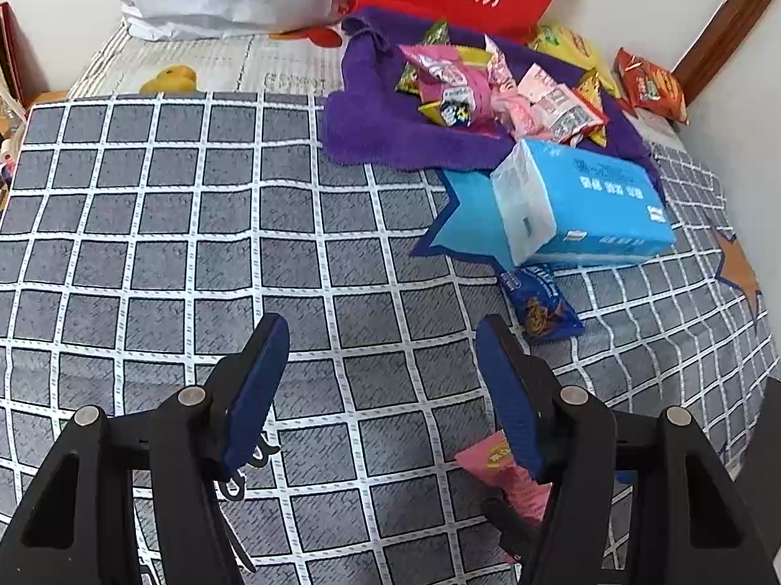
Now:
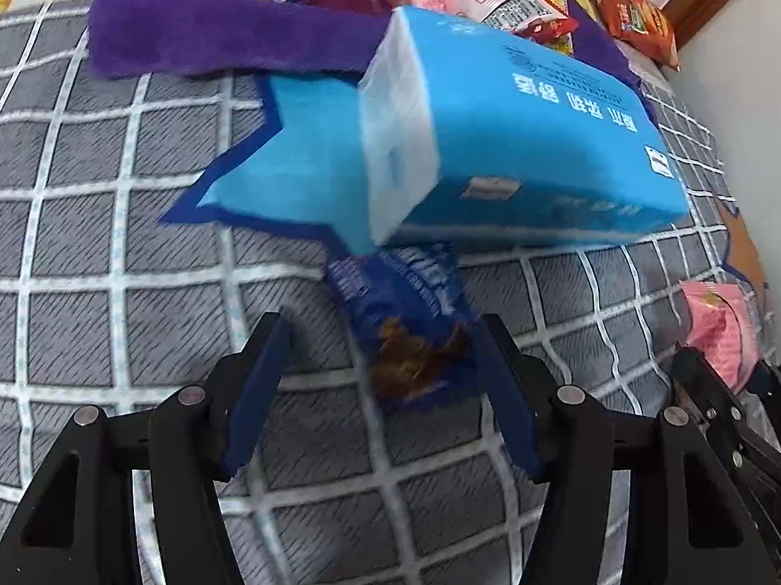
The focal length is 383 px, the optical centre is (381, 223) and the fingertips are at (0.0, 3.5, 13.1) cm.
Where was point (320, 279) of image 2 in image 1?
[494, 283]
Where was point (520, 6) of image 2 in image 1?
[574, 115]
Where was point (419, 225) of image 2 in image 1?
[540, 254]
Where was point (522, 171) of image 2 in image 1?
[587, 227]
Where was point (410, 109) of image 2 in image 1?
[536, 199]
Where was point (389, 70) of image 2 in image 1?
[519, 175]
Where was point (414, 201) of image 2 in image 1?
[541, 243]
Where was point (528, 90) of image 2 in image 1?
[587, 186]
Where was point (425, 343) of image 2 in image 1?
[547, 310]
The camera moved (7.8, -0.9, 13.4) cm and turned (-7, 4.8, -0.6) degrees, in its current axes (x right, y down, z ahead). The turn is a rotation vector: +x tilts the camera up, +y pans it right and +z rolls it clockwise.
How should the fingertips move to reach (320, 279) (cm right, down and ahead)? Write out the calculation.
Same point in image 1: (494, 283)
Lens distortion: too large to triangulate
Estimated depth ≈ 13.3 cm
Right of the camera = (x − centre x) × depth / focal length = (320 − 381) × 13.3 / 383 = -2.1 cm
Down from the camera = (y − centre y) × depth / focal length = (279 − 223) × 13.3 / 383 = 1.9 cm
Offset = (right, down, depth) − fingertips = (-2.1, 1.9, 13.3) − (0.0, 3.5, 13.1) = (-2.1, -1.6, 0.2) cm
Between the fingers? maybe
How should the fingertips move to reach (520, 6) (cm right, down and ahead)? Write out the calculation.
Same point in image 1: (574, 115)
Lens distortion: too large to triangulate
Estimated depth ≈ 20.1 cm
Right of the camera ≈ 8.7 cm
Down from the camera ≈ -13.7 cm
Offset = (right, down, depth) − fingertips = (8.7, -13.7, 20.1) − (0.0, 3.5, 13.1) = (8.7, -17.2, 7.0) cm
Between the fingers? no
